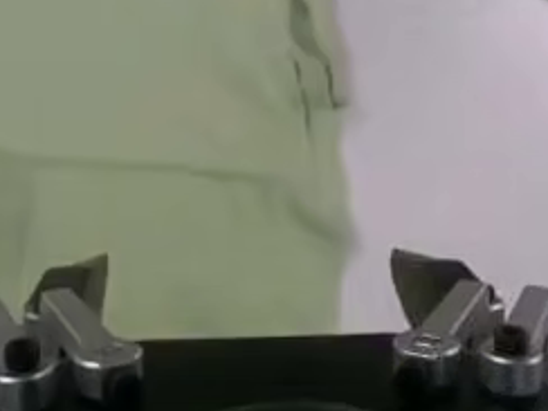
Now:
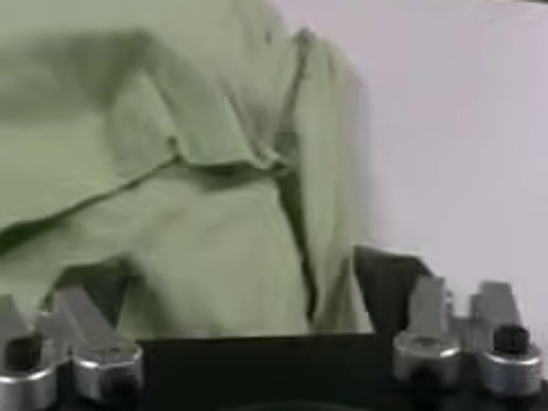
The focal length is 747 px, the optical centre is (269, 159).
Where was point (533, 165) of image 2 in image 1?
[416, 58]
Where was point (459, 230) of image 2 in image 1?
[363, 80]
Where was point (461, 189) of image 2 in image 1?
[368, 62]
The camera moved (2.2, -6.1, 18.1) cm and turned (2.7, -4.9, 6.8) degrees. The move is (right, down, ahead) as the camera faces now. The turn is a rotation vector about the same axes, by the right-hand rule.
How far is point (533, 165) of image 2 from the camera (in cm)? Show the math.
Same point in image 1: (416, 58)
Lens distortion: small
Corrected for the turn = (416, 58) rotated by (-2.7, 4.9, -6.8) degrees = (471, 71)
Shift in y = 71 - 165 = -94 px
Pixels from centre = 71 - 159 = -88 px
Depth = (focal length · move down - pixels from centre · move ahead) / shift = (747 · (-6.1) - (-88) · 18.1) / (-94) = (-4556.7 - (-1592.8)) / (-94) = -2963.9 / (-94) = 31.5 cm
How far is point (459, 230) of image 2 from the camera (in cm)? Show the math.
Same point in image 1: (363, 80)
Lens distortion: small
Corrected for the turn = (363, 80) rotated by (-2.7, 4.9, -6.8) degrees = (420, 100)
Shift in y = 100 - 230 = -130 px
Pixels from centre = 100 - 159 = -59 px
Depth = (focal length · move down - pixels from centre · move ahead) / shift = (747 · (-6.1) - (-59) · 18.1) / (-130) = (-4556.7 - (-1067.9)) / (-130) = -3488.8 / (-130) = 26.8 cm
